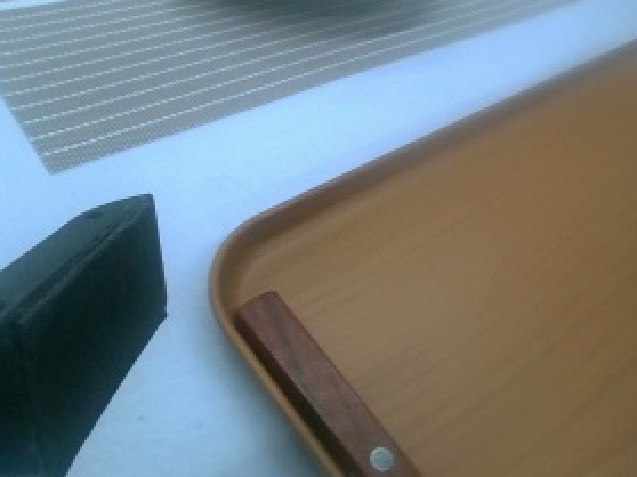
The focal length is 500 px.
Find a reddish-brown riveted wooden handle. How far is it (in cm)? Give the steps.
Position in the image: (313, 386)
Edges: (301, 414), (344, 380)
Apparent span = √((344 - 301)² + (414 - 380)²) = 55 px
Real span ≈ 1.5 cm
Depth = focal length · real span / apparent span = 500 · 1.5 / 55 = 13.6 cm
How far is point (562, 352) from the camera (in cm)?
17.7
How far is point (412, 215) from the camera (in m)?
0.212
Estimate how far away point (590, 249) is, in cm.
21.5
